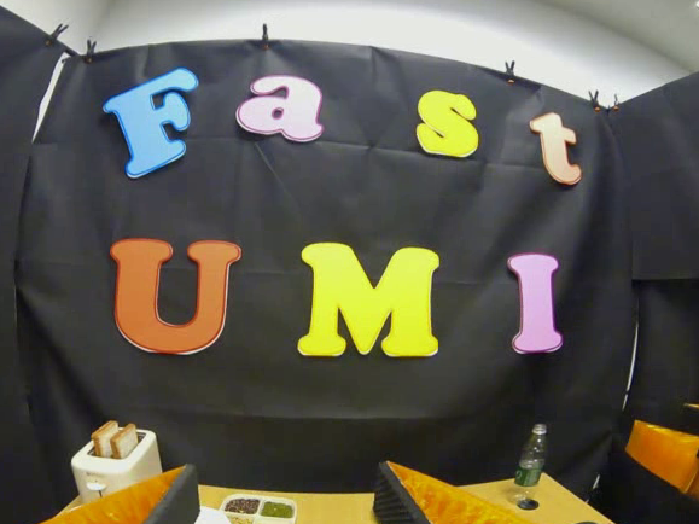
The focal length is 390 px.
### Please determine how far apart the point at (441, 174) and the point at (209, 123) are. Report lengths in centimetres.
59.2 centimetres.

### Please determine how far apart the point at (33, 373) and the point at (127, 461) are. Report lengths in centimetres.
43.9 centimetres.

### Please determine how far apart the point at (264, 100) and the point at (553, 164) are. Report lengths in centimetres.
81.4 centimetres.

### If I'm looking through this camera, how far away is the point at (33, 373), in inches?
25.8 inches.

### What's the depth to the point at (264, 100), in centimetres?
89.0 centimetres.

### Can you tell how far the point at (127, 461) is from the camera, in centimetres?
47.9 centimetres.

